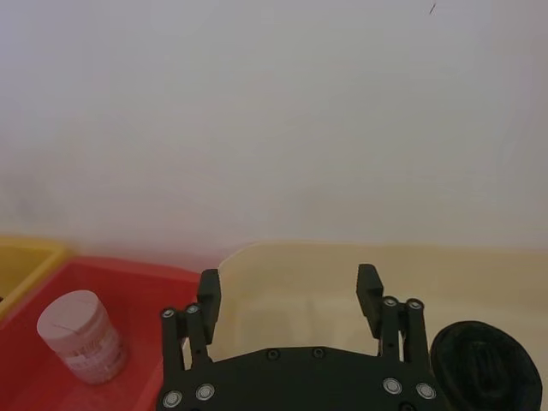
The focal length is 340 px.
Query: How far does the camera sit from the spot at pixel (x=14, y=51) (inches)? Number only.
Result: 11.0
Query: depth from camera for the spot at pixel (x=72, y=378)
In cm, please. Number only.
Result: 32.5
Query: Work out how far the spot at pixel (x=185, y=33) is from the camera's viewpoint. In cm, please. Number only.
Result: 23.8
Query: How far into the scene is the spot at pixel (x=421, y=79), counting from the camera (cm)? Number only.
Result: 22.1
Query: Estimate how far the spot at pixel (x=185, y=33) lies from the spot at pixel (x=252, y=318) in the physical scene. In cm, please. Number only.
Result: 28.0
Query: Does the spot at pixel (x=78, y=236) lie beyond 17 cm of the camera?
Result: yes
